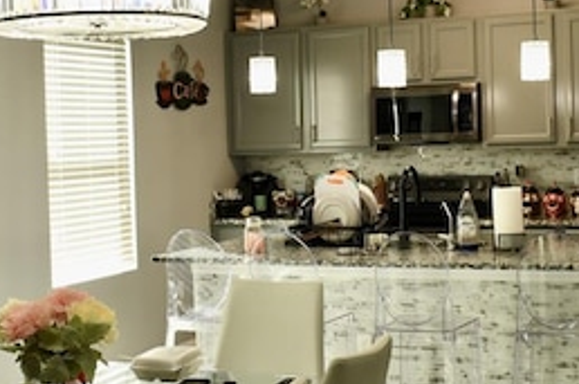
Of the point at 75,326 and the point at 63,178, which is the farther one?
the point at 63,178

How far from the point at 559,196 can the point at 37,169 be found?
3.47 m

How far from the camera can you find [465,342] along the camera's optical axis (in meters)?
5.34

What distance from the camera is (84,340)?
2986 millimetres

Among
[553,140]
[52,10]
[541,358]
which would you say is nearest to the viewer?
[52,10]

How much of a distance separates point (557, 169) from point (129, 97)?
2966 millimetres

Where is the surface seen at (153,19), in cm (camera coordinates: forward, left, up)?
(278, 34, 43)

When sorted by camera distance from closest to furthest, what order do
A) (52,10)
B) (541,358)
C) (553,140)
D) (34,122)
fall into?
(52,10) < (541,358) < (34,122) < (553,140)

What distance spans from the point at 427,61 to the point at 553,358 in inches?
119

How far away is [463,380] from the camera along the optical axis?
535cm

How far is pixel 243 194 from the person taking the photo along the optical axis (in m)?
8.29

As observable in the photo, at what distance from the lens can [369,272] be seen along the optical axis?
544 cm

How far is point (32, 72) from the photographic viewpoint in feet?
20.3

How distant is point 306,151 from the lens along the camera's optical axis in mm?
8145

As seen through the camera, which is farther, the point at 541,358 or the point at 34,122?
the point at 34,122

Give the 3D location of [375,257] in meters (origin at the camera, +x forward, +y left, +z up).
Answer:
(5.35, -0.42, -0.31)

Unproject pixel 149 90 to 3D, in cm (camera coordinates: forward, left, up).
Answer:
(729, 92, 66)

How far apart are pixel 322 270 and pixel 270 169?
307 cm

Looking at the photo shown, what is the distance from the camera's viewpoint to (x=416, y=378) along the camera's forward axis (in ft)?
17.8

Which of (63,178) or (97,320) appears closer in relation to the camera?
(97,320)

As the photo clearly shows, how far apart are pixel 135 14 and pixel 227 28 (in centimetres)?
564

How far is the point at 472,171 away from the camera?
791 centimetres

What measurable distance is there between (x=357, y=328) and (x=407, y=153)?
9.08 feet
